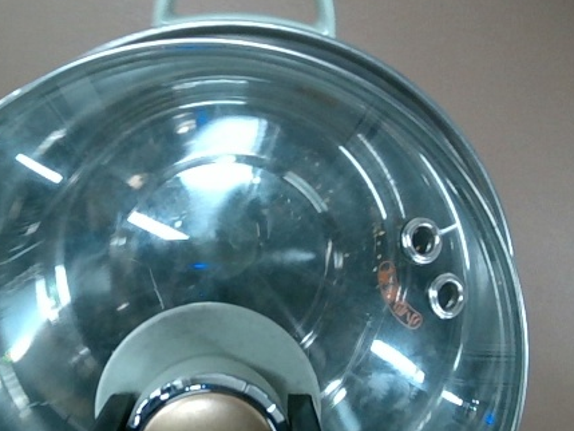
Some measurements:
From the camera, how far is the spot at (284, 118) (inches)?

7.1

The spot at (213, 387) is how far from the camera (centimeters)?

13.4

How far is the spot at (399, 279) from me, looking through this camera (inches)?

7.7

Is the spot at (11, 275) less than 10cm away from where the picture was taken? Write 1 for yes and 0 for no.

0

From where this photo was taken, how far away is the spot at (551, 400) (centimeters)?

40.3

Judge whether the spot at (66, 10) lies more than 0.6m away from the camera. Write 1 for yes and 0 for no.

0

